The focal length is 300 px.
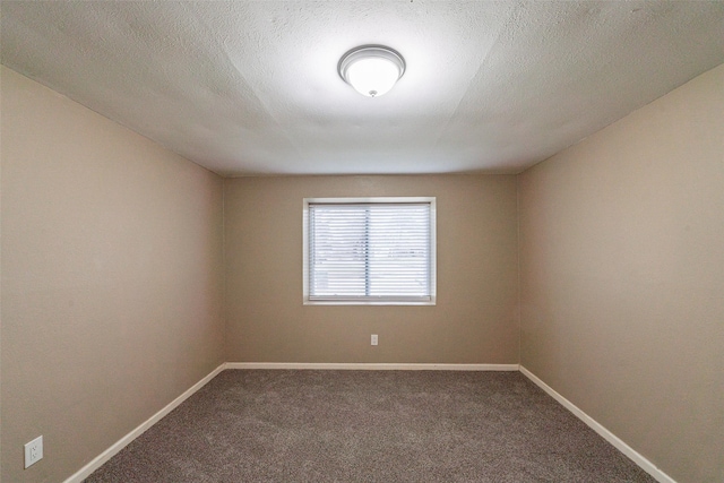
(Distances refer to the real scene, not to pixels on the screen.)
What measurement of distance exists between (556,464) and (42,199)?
11.0ft

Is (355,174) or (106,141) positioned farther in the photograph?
(355,174)

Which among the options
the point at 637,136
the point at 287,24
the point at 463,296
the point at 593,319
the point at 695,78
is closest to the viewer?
the point at 287,24

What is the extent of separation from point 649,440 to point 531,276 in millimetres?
1591

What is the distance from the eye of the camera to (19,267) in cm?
147

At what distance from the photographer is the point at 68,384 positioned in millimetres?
1703

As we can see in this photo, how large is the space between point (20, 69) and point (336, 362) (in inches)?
129

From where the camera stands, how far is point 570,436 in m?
2.16

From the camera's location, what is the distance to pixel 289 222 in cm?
348

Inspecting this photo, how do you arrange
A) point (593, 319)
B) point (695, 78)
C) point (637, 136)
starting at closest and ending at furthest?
point (695, 78) → point (637, 136) → point (593, 319)

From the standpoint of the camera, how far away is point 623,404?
1969mm

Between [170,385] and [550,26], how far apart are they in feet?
11.3

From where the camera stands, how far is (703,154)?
1.51 metres

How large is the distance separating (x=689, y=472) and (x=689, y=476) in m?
0.02

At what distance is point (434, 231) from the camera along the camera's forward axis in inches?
136

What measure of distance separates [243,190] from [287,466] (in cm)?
274

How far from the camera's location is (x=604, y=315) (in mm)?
2141

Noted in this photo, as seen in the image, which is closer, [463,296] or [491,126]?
[491,126]

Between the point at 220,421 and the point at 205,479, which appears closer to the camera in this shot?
the point at 205,479

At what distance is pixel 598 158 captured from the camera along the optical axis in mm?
2188

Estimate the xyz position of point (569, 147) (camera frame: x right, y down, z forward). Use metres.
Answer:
(1.75, -0.79, 2.52)

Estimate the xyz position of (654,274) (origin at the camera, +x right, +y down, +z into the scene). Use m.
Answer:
(1.73, 0.19, 1.77)

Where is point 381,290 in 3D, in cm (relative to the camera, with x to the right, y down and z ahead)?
(24, 59, 362)
